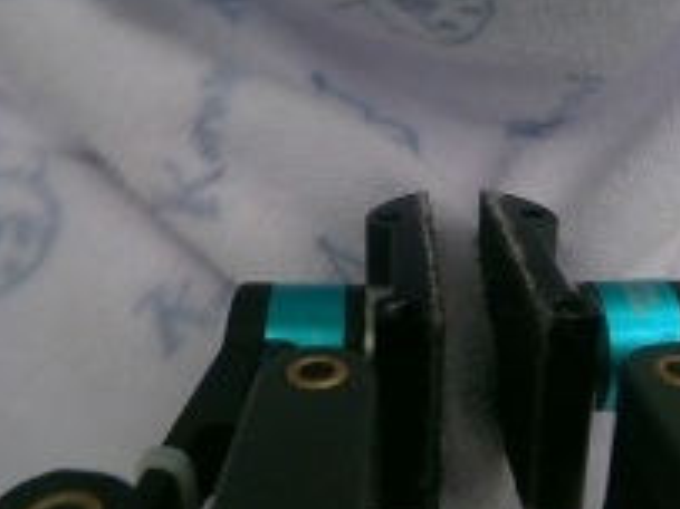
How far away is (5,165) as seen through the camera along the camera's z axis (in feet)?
0.343

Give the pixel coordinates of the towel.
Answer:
(340, 15)

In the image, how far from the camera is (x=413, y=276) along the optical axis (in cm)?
8.0

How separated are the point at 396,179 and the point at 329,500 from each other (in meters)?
0.055

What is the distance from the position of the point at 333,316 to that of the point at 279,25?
1.98 inches

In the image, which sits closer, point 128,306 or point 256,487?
point 256,487

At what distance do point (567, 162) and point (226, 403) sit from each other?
0.058 m

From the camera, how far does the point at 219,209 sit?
3.97 inches

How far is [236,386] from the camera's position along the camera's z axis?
0.242 feet

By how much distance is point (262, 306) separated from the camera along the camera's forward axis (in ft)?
0.267

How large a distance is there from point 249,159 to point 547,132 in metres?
0.043

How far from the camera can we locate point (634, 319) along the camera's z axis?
74 mm

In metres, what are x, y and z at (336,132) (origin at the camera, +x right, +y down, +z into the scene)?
(0.000, -0.017, 0.103)

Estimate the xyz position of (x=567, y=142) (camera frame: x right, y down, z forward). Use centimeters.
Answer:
(3.2, -1.6, 10.1)

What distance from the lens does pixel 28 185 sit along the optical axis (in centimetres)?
10.3

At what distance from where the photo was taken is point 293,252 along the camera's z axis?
0.099 metres

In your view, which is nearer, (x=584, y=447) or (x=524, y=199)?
(x=584, y=447)

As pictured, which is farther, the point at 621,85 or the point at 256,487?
the point at 621,85
